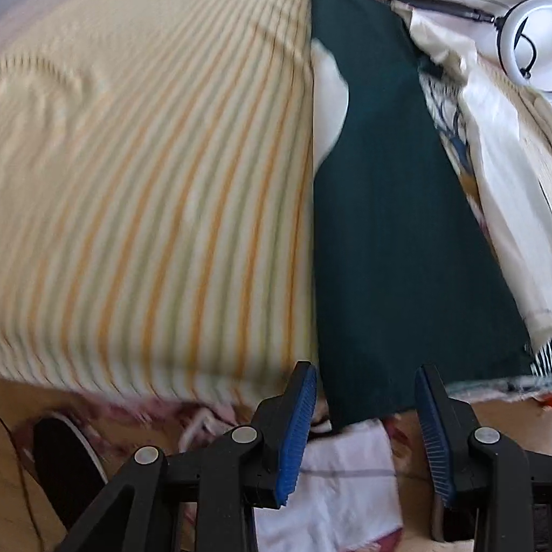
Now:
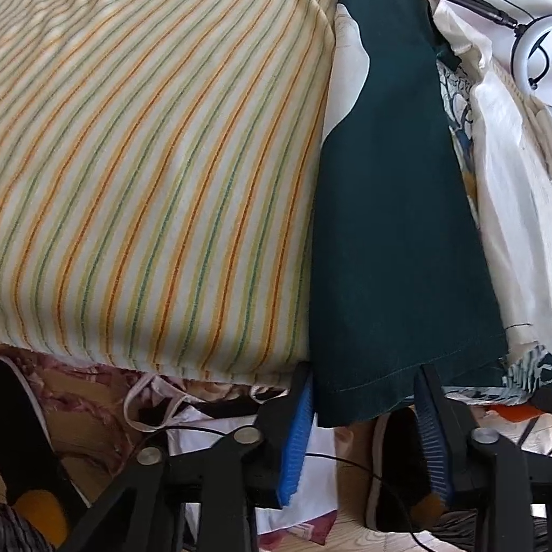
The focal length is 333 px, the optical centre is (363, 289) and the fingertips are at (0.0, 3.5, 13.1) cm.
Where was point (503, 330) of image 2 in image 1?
[521, 320]
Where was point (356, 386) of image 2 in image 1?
[369, 391]
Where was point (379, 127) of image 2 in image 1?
[367, 150]
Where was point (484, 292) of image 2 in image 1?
[497, 286]
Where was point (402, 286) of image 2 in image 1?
[408, 292]
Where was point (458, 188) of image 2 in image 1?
[457, 193]
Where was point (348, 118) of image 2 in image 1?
[335, 148]
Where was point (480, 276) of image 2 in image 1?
[490, 272]
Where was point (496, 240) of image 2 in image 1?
[504, 235]
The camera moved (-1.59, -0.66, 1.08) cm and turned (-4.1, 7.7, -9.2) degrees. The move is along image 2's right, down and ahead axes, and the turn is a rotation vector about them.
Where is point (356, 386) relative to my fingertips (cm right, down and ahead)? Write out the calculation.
Same point in image 1: (369, 391)
Lens distortion: small
Corrected for the turn = (369, 391) rotated by (4.1, -7.7, 9.2) degrees = (310, 362)
Disparity in x = 310 − 356 = -46 px
Pixels from centre = 310 − 363 = -53 px
Depth = (focal length × move right − pixels from centre × move ahead) ÷ disparity = (333 × (-1.59) − (-53) × 1.08) ÷ (-46) = (-529.47 − (-57.24)) ÷ (-46) = -472.23 ÷ (-46) = 10.3 cm
Right of the camera = (x − centre x) × depth ÷ focal length = (356 − 363) × 10.3 ÷ 333 = -0.2 cm
Down from the camera = (y − centre y) × depth ÷ focal length = (386 − 289) × 10.3 ÷ 333 = 3.0 cm
From the fingertips = (right, down, depth) − fingertips = (-0.2, 3.0, 10.3) − (0.0, 3.5, 13.1) = (-0.2, -0.5, -2.8) cm
Between the fingers? maybe
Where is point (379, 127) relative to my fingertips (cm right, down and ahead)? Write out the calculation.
Same point in image 1: (367, 150)
Lens distortion: large, but it has little effect on this depth
Corrected for the turn = (367, 150) rotated by (4.1, -7.7, 9.2) degrees = (347, 120)
Disparity in x = 347 − 379 = -32 px
Pixels from centre = 347 − 363 = -16 px
Depth = (focal length × move right − pixels from centre × move ahead) ÷ disparity = (333 × (-1.59) − (-16) × 1.08) ÷ (-32) = (-529.47 − (-17.28)) ÷ (-32) = -512.19 ÷ (-32) = 16.0 cm
Right of the camera ≈ 0.8 cm
Down from the camera ≈ -8.5 cm
From the fingertips = (right, down, depth) − fingertips = (0.8, -8.5, 16.0) − (0.0, 3.5, 13.1) = (0.8, -12.0, 2.9) cm
Between the fingers? no
